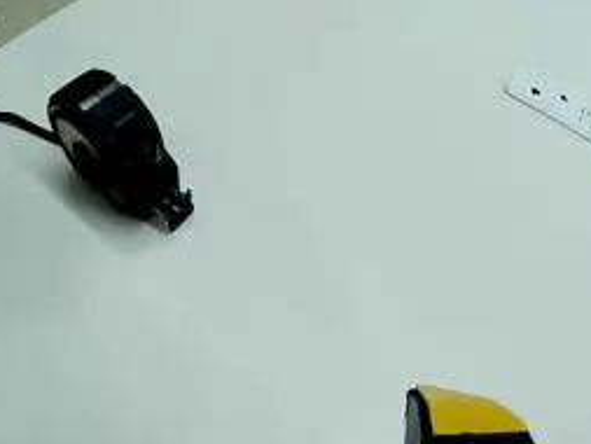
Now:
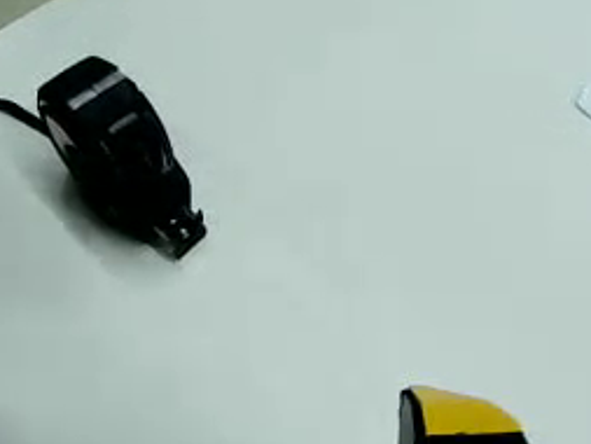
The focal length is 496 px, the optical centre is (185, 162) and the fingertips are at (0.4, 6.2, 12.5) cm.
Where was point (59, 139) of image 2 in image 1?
[69, 138]
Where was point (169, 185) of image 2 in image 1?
[162, 171]
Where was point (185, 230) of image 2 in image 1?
[176, 207]
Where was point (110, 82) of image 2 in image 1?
[112, 89]
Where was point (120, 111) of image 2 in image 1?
[122, 110]
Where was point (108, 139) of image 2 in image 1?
[115, 132]
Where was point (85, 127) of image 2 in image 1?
[95, 124]
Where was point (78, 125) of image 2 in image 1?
[89, 123]
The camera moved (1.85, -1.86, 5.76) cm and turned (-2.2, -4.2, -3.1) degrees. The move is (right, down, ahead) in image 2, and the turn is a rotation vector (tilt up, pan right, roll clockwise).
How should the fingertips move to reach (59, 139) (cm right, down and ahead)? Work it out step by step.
Match in image 1: (69, 138)
Lens distortion: small
With the camera's turn undone = (69, 138) rotated by (2.2, 4.2, 3.1) degrees = (108, 114)
Disparity in x = 108 - 59 = 49 px
Pixels from centre = 108 - 185 = -77 px
Depth = (focal length * move right - pixels from centre * move ahead) / disparity = (496 * 1.85 - (-77) * 5.76) / 49 = (917.6 - (-443.52)) / 49 = 1361.12 / 49 = 27.8 cm
Right of the camera ≈ -7.2 cm
Down from the camera ≈ -1.4 cm
From the fingertips = (right, down, depth) - fingertips = (-7.2, -1.4, 27.8) - (0.4, 6.2, 12.5) = (-7.6, -7.6, 15.3) cm
Is that point where the fingertips would close? no
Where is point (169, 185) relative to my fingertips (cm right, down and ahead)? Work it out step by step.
Match in image 1: (162, 171)
Lens distortion: small
With the camera's turn undone = (162, 171) rotated by (2.2, 4.2, 3.1) degrees = (198, 152)
Disparity in y = 152 - 185 = -33 px
Pixels from centre = 152 - 162 = -10 px
Depth = (focal length * move down - pixels from centre * move ahead) / disparity = (496 * (-1.86) - (-10) * 5.76) / (-33) = (-922.56 - (-57.6)) / (-33) = -864.96 / (-33) = 26.2 cm
Right of the camera = (x - centre x) * depth / focal length = (169 - 185) * 26.2 / 496 = -0.8 cm
Down from the camera = (y - centre y) * depth / focal length = (185 - 162) * 26.2 / 496 = 1.2 cm
From the fingertips = (right, down, depth) - fingertips = (-0.8, 1.2, 26.2) - (0.4, 6.2, 12.5) = (-1.2, -5.0, 13.7) cm
Is that point where the fingertips would close? no
